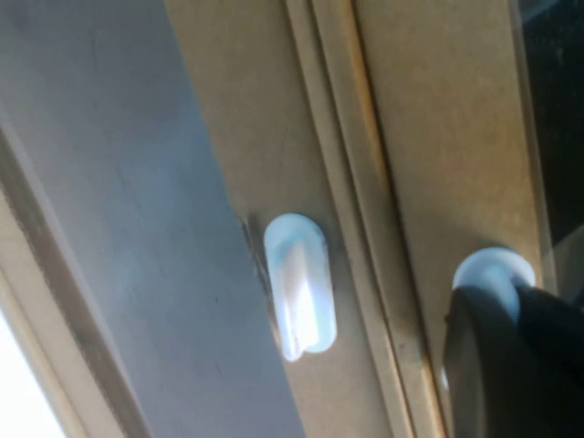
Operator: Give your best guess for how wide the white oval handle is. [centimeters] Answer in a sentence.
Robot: My estimate is 1.4 centimeters.
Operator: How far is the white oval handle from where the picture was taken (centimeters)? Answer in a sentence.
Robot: It's about 12.6 centimeters away.
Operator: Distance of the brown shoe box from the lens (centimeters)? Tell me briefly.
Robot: Maybe 11.8 centimeters.
